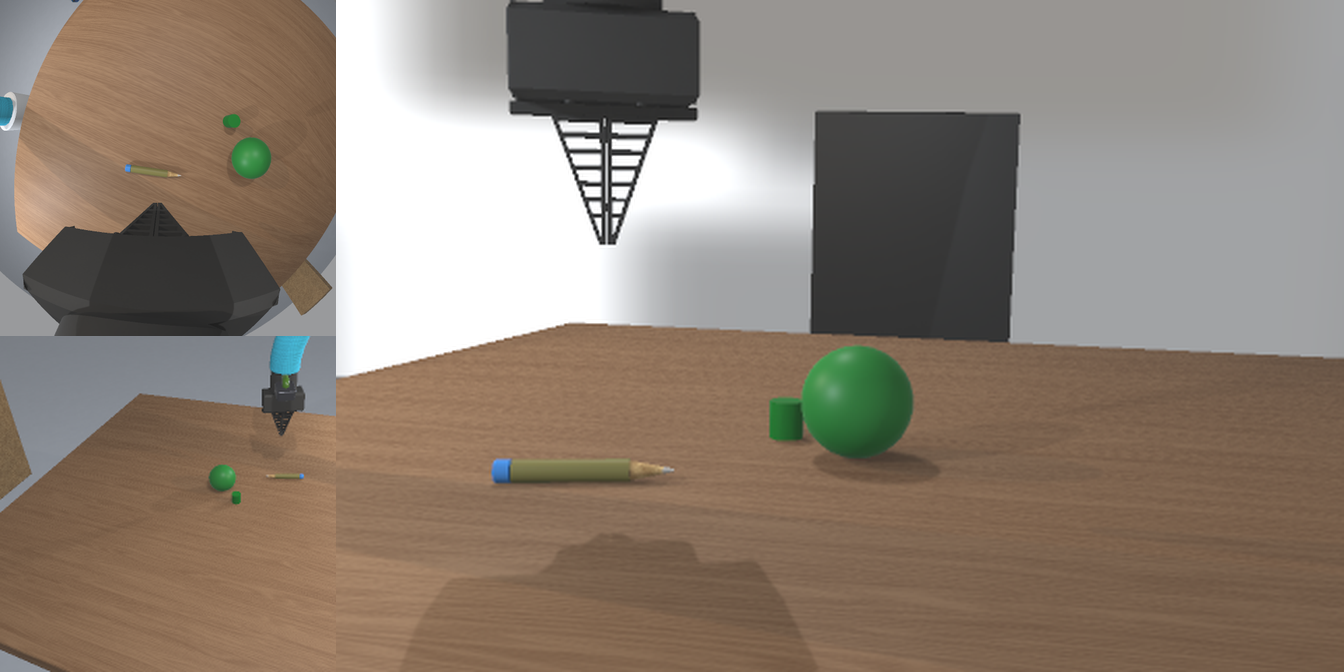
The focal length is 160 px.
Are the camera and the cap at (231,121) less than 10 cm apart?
no

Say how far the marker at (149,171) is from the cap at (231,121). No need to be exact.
15 cm

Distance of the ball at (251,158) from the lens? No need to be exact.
20 cm

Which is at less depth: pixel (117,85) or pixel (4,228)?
pixel (117,85)

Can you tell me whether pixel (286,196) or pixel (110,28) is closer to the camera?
pixel (110,28)

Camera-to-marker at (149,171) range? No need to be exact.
25 cm

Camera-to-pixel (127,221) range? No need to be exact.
29 cm

